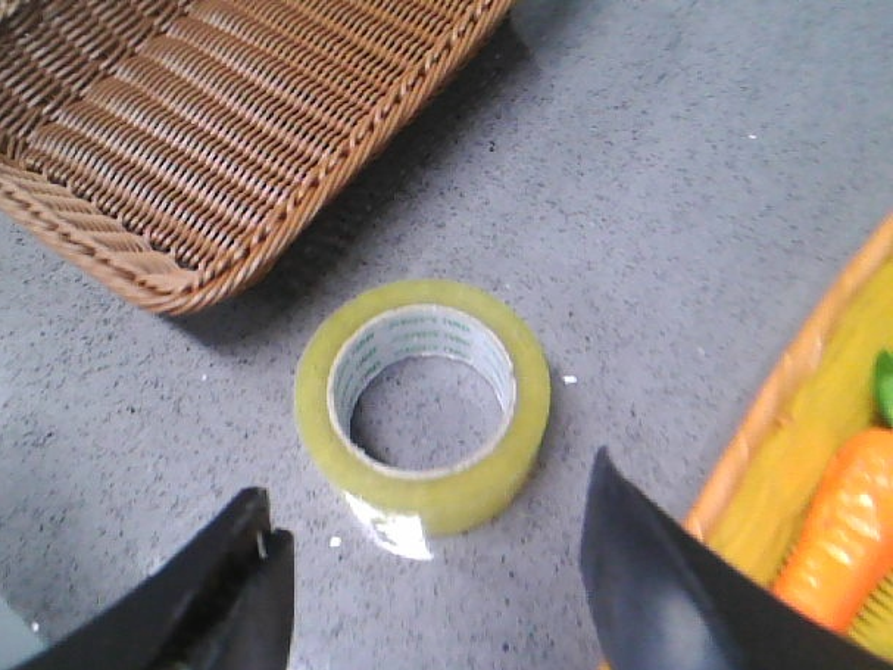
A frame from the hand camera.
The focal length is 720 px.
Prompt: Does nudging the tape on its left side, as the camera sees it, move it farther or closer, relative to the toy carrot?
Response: closer

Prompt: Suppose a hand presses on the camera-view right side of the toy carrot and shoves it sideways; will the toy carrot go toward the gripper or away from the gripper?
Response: toward the gripper

